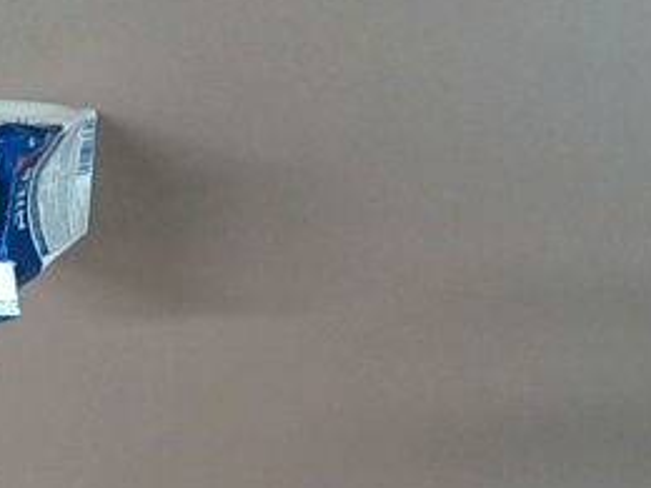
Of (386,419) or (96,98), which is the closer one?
(96,98)

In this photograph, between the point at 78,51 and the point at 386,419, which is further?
the point at 386,419

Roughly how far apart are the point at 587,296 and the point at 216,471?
0.24 metres

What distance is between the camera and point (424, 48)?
551 millimetres

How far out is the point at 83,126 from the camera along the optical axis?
1.603ft

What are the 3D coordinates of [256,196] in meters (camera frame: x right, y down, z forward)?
(-0.040, -0.027, 0.555)

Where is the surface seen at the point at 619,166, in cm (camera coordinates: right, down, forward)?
(16.3, -4.3, 57.8)

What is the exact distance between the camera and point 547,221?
0.58 m

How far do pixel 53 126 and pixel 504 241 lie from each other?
0.27m

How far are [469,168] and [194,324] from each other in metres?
0.18

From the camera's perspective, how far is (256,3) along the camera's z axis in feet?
1.75

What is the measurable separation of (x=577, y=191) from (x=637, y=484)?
18.9 cm

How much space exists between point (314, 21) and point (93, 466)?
292 mm

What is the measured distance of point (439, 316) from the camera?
0.58 metres

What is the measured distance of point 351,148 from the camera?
557 mm

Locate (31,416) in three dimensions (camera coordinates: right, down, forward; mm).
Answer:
(-177, 104, 563)

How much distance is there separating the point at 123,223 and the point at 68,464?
154 millimetres

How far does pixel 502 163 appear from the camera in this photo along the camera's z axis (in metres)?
0.57

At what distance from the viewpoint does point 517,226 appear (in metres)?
0.58

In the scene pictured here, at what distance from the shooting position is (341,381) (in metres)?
0.58
